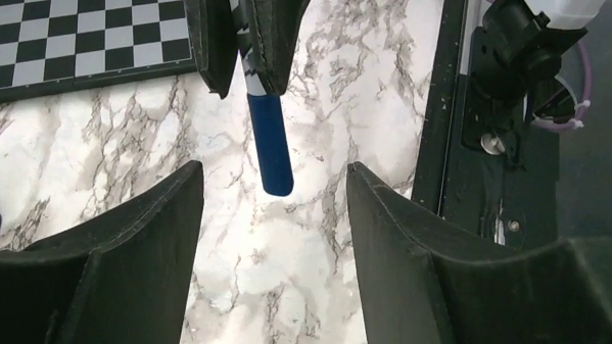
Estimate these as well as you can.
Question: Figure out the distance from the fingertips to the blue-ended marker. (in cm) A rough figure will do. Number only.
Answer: 3

